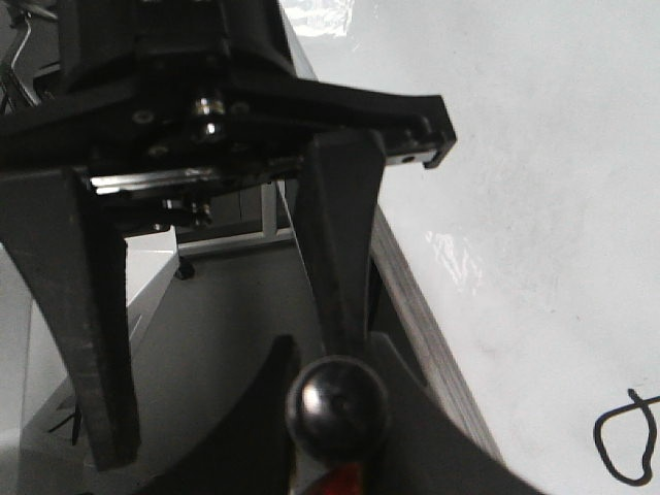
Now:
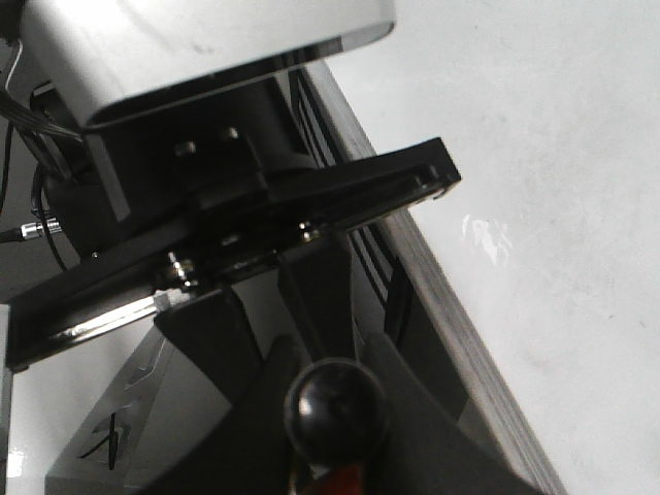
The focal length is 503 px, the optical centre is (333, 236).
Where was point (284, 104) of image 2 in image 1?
moved
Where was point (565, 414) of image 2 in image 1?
[508, 394]
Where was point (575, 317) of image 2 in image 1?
[522, 310]
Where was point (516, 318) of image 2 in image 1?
[471, 310]
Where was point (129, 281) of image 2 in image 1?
moved
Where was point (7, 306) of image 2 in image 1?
moved
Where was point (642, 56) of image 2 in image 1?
[595, 89]
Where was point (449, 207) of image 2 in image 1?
[419, 211]
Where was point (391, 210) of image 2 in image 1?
moved
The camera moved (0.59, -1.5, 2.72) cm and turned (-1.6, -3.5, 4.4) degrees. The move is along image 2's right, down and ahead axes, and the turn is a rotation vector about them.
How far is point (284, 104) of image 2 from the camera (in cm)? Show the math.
Match in image 1: it moved, so can't triangulate
Depth by eye ≈ 16.8 cm
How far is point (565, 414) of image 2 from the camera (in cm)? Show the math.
Match in image 1: (508, 394)
Lens distortion: small
With the camera's turn undone = (508, 394) rotated by (1.6, 3.5, -4.4) degrees = (553, 367)
Parallax in y = 367 − 414 = -47 px
Pixels from centre = 367 − 236 = 131 px
Depth = (focal length × move down − pixels from centre × move ahead) ÷ parallax = (503 × (-1.5) − 131 × 2.72) ÷ (-47) = (-754.5 − 356.32) ÷ (-47) = -1110.82 ÷ (-47) = 23.6 cm
